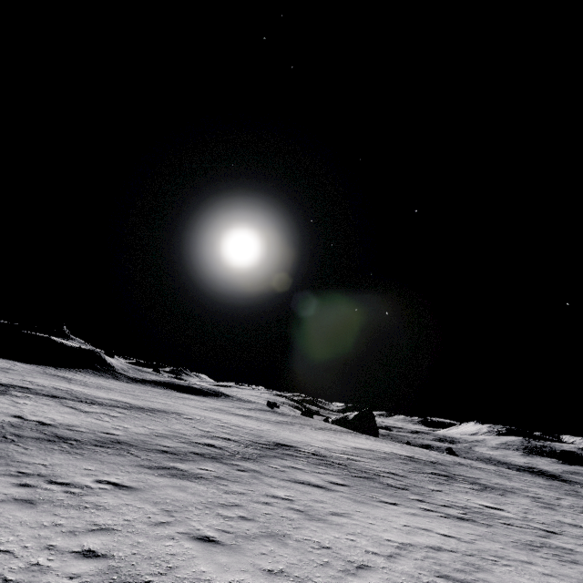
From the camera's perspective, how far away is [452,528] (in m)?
11.3

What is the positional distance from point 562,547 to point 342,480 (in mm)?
9193

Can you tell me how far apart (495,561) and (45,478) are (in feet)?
44.1

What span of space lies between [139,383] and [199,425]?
48.0 metres

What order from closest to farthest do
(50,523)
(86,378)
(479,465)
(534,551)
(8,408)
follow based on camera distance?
(50,523), (534,551), (8,408), (479,465), (86,378)

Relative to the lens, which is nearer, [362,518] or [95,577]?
[95,577]

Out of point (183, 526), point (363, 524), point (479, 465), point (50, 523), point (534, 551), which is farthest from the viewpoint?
point (479, 465)

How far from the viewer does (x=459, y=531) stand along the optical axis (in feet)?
36.5

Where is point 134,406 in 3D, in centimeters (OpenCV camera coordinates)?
(-1513, 1109, 2806)

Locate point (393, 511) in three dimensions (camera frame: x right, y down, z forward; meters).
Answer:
(4.23, 9.07, 12.02)

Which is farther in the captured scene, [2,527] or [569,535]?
[569,535]

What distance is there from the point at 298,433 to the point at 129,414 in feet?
63.8

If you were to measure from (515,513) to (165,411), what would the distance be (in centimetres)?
2856

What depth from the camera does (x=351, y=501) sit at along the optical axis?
481 inches

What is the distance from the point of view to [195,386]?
72.4 m

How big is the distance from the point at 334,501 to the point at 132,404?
2569 centimetres

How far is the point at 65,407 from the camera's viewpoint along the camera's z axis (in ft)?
66.6

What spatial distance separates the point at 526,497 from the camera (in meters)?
22.8

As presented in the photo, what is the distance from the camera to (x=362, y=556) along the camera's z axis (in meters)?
7.32

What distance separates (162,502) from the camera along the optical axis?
8.24 m

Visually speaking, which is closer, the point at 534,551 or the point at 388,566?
the point at 388,566

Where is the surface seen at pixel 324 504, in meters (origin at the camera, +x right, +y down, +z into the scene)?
(1.27, 8.09, 11.09)

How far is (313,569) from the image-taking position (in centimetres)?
621
